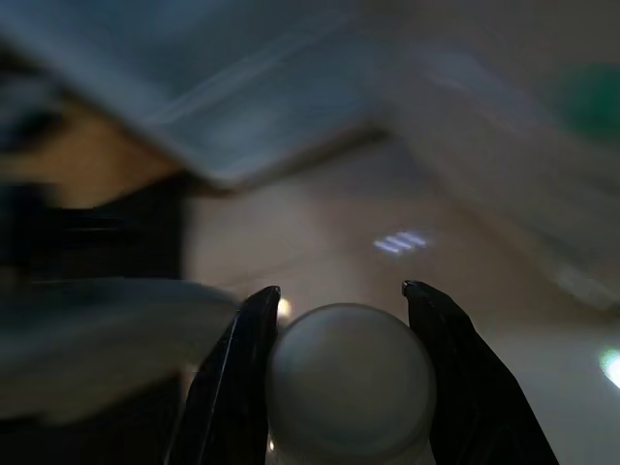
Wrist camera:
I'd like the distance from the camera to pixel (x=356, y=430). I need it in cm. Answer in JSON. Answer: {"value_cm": 7.2}
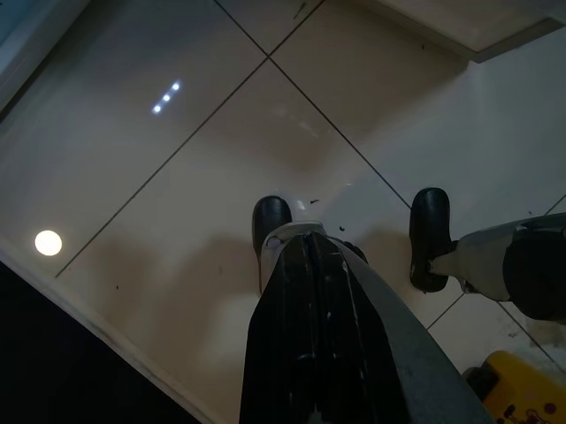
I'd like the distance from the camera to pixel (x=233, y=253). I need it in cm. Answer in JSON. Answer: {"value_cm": 62.6}
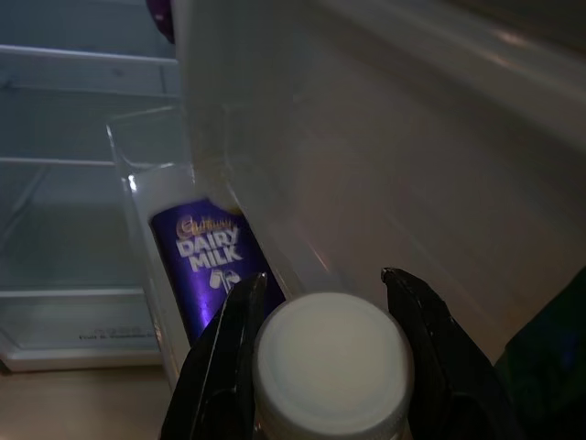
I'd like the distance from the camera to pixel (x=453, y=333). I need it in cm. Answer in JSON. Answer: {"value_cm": 7.6}
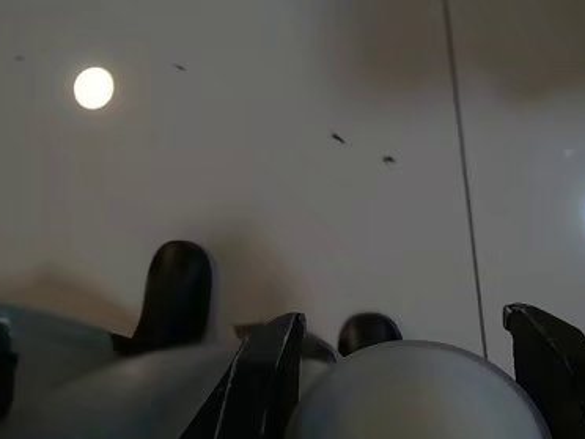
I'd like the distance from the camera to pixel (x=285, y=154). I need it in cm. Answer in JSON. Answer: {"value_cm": 63.2}
